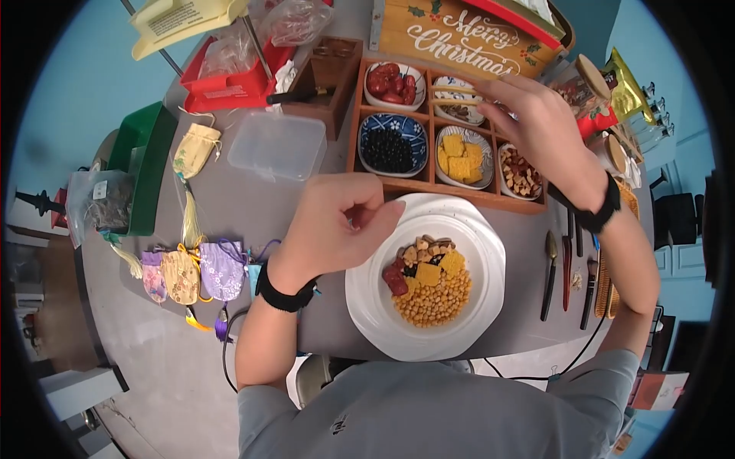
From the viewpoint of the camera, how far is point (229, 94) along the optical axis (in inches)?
12.04

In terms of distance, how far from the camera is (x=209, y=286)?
0.939ft

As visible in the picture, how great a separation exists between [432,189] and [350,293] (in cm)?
16.5

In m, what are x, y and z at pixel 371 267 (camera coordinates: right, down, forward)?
(0.009, 0.047, 0.275)

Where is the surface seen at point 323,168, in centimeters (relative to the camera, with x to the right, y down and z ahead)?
(-5.9, -8.7, 33.2)

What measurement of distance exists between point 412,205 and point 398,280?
0.09 m

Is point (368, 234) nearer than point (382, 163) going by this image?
Yes

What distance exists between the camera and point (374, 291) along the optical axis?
274mm

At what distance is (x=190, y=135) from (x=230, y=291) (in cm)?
27.4

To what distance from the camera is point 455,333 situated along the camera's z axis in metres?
0.27

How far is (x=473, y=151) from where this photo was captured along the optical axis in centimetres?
30.9

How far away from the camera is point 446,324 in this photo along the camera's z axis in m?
0.28

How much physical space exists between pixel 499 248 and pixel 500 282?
1.88 inches

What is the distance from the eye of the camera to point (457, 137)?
0.31 meters

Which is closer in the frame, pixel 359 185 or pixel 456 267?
pixel 359 185

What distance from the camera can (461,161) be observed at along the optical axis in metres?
0.31

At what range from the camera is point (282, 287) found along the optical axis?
20.6cm

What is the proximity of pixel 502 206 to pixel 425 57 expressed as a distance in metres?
0.31

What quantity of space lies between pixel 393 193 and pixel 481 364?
1265 mm

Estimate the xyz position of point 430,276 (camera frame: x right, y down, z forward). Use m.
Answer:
(0.089, 0.064, 0.301)
